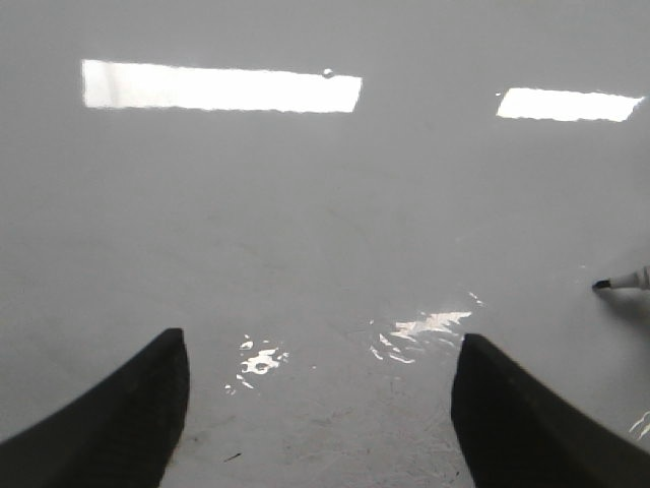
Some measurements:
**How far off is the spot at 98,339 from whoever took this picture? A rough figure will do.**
About 7 in.

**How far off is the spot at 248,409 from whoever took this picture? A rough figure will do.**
About 8 in.

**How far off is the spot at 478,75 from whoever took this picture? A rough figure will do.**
About 11 in.

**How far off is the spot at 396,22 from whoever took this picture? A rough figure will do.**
About 11 in.

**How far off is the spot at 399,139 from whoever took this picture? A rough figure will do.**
About 10 in.

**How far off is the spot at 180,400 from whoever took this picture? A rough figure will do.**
About 4 in.

